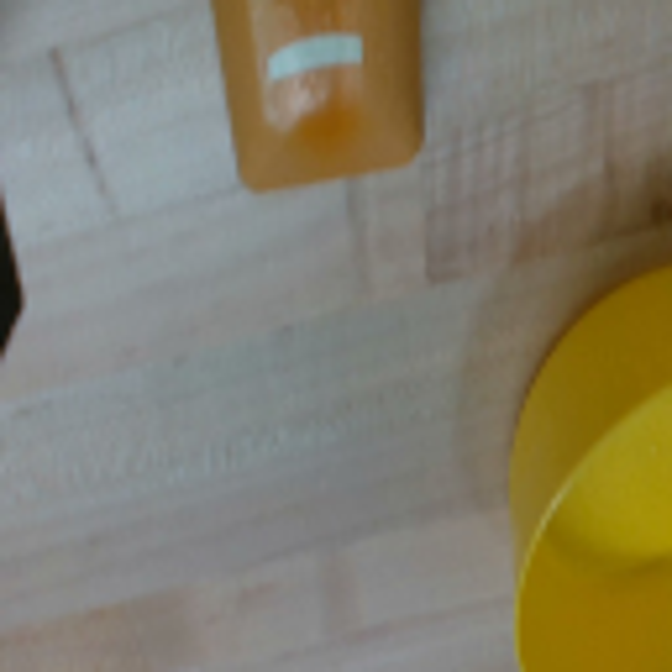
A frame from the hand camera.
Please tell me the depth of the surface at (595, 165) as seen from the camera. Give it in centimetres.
17.4
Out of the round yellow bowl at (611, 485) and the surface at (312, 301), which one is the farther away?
round yellow bowl at (611, 485)
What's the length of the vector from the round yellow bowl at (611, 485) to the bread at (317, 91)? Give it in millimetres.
153
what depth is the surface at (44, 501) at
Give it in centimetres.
21.3
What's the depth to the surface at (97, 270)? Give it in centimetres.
17.9
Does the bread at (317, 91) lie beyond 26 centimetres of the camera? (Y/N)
N
